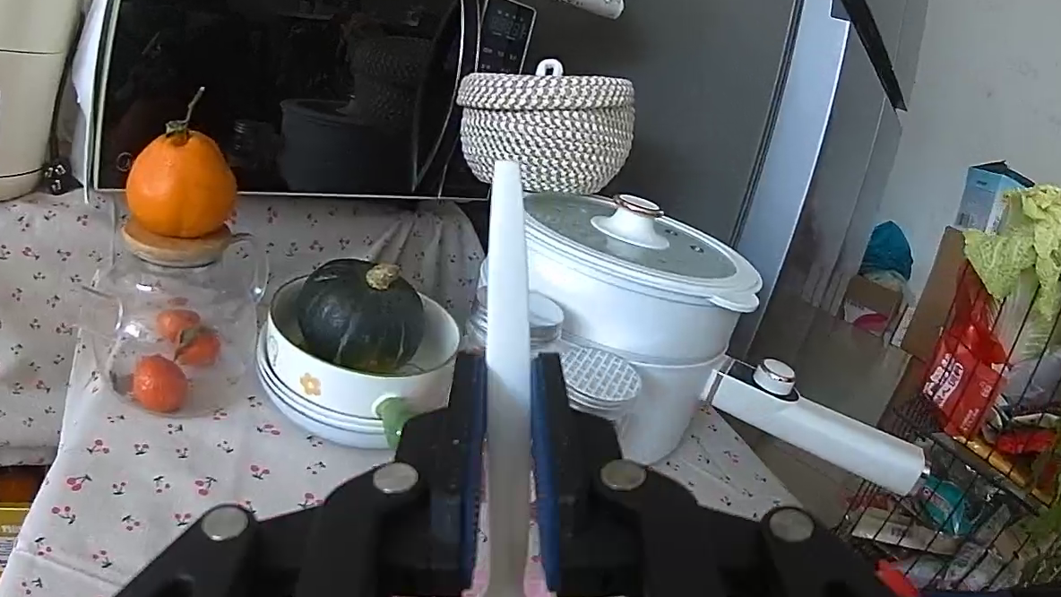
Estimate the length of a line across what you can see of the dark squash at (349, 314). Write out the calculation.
True size ≈ 9.7 cm
Opposite edges: (294, 307), (424, 324)
Size in the image = sqrt((424 - 294)^2 + (324 - 307)^2) = 131 px
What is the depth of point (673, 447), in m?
0.440
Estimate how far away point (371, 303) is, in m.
0.380
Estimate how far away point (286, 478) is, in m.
0.318
